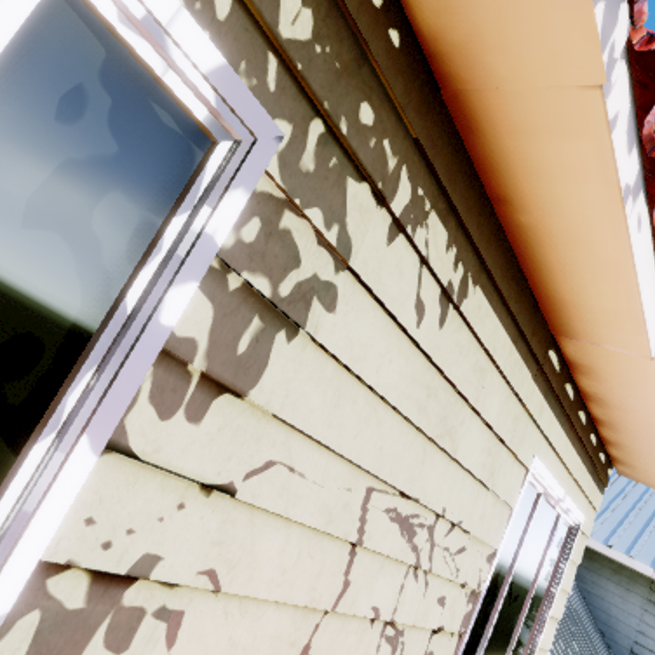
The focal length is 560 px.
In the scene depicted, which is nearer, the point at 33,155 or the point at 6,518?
the point at 33,155

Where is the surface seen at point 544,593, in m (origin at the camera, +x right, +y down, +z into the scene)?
(1.70, 2.11, 5.11)

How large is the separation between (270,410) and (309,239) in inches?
19.5

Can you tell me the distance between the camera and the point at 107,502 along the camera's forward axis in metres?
1.25

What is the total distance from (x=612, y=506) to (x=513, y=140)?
1830 centimetres

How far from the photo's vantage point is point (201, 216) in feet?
4.06

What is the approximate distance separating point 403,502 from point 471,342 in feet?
2.45

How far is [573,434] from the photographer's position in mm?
4426

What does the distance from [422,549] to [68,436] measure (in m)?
2.01

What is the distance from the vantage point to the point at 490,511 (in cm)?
337

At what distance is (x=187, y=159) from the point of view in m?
1.22

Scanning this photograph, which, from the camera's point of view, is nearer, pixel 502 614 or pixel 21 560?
pixel 21 560

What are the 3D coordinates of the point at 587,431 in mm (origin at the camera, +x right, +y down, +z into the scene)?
(1927, 750, 4698)

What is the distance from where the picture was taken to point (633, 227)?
2.24 m

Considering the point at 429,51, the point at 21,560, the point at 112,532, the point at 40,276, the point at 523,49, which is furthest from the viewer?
the point at 429,51

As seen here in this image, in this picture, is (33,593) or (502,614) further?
(502,614)

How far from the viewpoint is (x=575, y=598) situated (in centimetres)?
1475

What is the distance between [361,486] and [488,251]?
112 centimetres

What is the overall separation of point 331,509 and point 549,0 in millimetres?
1655

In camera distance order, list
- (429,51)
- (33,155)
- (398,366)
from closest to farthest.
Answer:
(33,155), (429,51), (398,366)

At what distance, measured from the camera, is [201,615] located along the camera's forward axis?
1623 mm

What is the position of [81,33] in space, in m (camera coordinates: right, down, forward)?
(-0.47, -0.56, 0.95)

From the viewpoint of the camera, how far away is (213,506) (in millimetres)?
1543
